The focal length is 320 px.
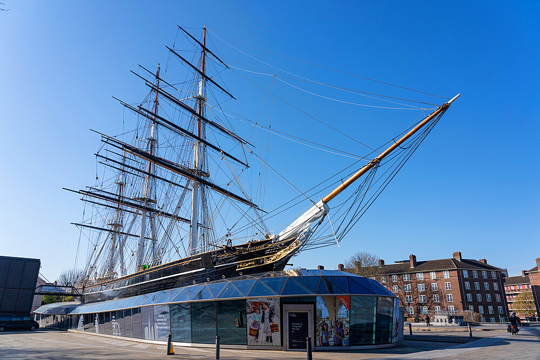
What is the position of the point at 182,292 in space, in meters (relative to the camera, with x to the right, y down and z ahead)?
(-5.56, 7.16, 20.58)

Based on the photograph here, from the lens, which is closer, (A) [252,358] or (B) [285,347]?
(A) [252,358]

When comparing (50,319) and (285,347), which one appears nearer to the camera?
(285,347)

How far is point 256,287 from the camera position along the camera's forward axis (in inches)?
687

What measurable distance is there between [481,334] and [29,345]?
1225 inches

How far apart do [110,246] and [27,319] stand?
1956 centimetres

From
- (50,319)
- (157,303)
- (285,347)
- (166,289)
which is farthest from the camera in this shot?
(50,319)

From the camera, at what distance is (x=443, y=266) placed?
62219 millimetres

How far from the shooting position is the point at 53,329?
135 feet

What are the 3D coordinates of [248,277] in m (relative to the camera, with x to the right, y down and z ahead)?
(-1.25, 5.74, 18.95)

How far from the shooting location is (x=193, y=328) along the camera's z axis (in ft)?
62.3

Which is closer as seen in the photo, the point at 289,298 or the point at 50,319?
the point at 289,298

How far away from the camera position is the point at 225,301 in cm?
1784

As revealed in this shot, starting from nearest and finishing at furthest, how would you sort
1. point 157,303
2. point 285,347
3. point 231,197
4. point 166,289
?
point 285,347 < point 157,303 < point 166,289 < point 231,197

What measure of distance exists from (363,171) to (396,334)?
943 centimetres

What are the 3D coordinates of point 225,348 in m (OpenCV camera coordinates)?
(-2.37, 9.01, 17.20)

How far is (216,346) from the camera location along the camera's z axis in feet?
44.8

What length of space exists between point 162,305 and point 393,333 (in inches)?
557

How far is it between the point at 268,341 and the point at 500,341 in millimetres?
13619

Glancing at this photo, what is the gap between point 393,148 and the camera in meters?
17.7

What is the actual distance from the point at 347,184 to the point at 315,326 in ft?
25.5

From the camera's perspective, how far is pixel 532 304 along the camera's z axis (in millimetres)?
70000

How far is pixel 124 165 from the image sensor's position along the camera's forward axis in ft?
165
